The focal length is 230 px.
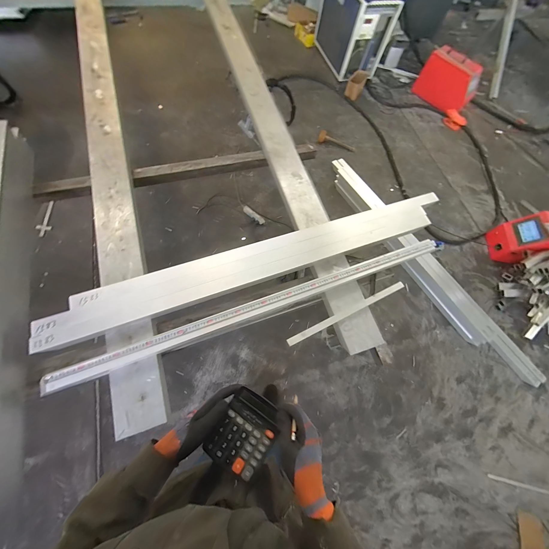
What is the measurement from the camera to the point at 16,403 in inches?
26.70

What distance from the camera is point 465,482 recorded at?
3.953 feet

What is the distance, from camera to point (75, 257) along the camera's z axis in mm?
1472

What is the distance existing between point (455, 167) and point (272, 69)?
6.202 ft

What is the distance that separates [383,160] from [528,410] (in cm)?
197.6

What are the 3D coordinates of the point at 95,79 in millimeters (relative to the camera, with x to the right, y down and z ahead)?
(-907, -989, 1170)

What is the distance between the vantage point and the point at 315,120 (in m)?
2.198

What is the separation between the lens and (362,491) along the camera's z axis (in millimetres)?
1159

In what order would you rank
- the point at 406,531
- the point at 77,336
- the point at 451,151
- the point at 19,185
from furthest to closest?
the point at 451,151
the point at 406,531
the point at 19,185
the point at 77,336

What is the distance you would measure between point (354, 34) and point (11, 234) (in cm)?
266.6

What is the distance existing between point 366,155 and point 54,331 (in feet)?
7.526

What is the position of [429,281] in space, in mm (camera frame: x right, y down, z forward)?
(1079, 51, 1601)

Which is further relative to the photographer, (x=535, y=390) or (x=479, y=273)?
(x=479, y=273)

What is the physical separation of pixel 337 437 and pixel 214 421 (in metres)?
1.090

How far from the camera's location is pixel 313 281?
0.859 meters

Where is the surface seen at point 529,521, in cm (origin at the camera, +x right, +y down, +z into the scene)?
(131.0, 126.8, 118.2)

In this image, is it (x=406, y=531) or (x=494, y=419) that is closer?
(x=406, y=531)

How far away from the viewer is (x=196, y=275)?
829 mm

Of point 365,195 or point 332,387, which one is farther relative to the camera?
point 365,195

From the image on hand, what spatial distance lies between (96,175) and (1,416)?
0.863 metres

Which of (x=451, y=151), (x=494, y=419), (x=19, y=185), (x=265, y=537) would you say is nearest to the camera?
(x=265, y=537)

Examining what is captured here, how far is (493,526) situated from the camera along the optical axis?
3.808ft

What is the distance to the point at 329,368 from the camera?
4.466 feet
